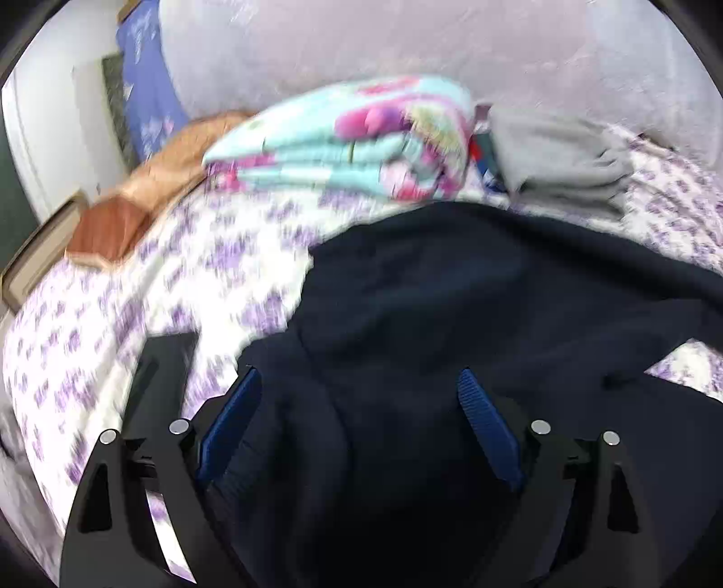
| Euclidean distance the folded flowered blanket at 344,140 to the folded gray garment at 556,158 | 301 mm. |
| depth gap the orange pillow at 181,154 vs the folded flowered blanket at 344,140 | 131 mm. |
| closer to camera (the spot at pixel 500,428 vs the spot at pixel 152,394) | The spot at pixel 500,428. |
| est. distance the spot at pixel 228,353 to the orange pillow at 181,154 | 517 mm. |
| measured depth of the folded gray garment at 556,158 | 282 mm. |
